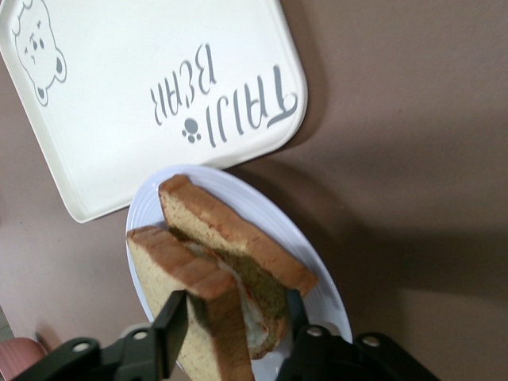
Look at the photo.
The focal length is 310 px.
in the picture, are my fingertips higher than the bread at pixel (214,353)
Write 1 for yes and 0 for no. 1
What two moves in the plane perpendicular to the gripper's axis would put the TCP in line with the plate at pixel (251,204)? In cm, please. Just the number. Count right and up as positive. 0.8, 4.9
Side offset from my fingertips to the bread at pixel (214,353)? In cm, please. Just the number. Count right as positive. -1.1
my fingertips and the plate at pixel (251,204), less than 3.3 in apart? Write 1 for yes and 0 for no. 1
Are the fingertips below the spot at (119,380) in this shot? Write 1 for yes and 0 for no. 0
